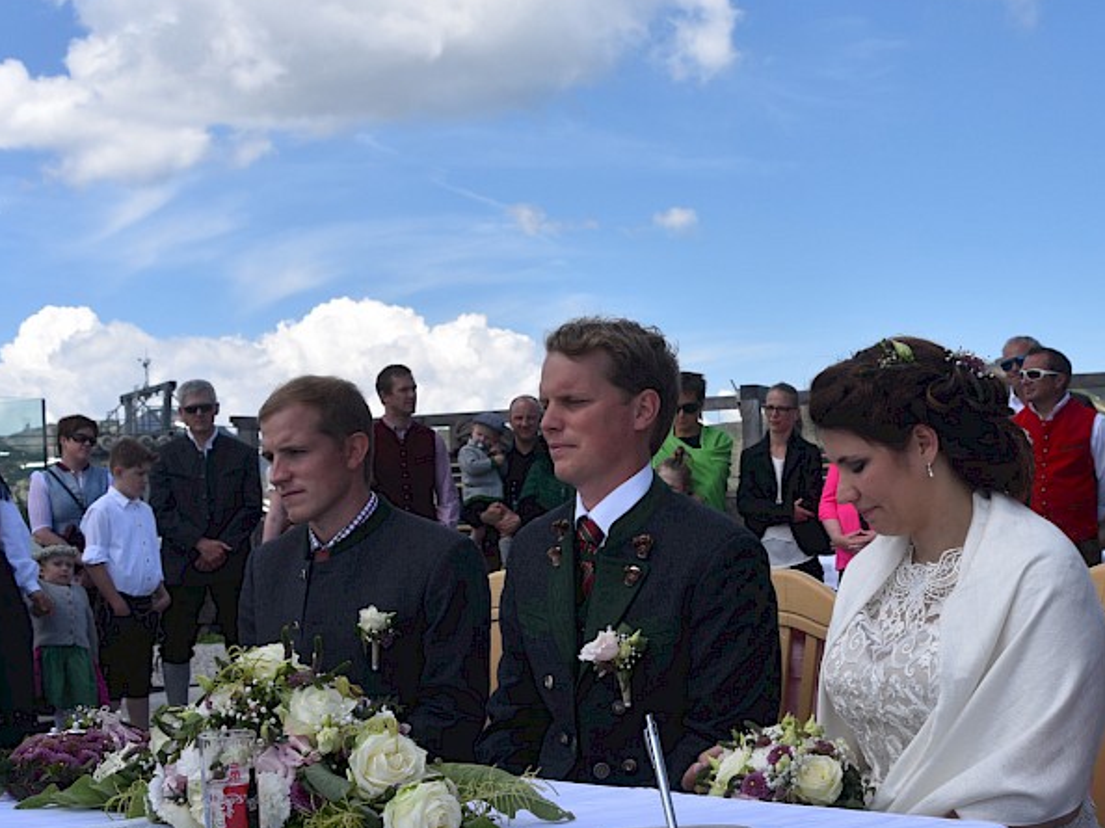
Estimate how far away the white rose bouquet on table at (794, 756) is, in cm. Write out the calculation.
Edges: (698, 765), (869, 781)
True size ≈ 24.1 cm
Apparent size = √((869 - 698)² + (781 - 765)²) = 172 px
Focal length ≈ 1690 px
Distance = focal length × true size / apparent size = 1690 × 24.1 / 172 = 236.8 cm
